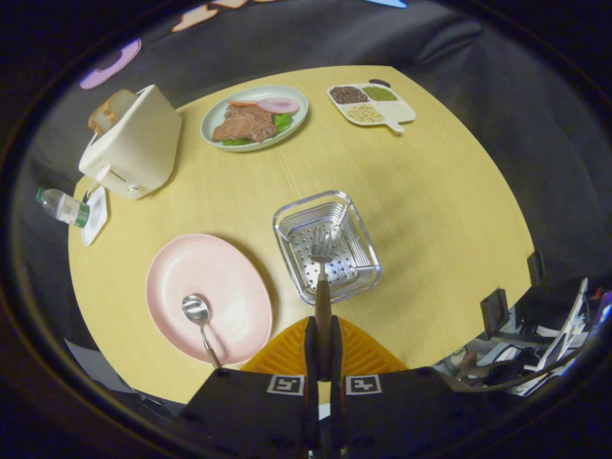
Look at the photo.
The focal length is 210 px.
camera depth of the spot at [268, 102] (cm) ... 34.9
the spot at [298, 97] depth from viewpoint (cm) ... 34.3
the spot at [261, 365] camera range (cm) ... 7.8
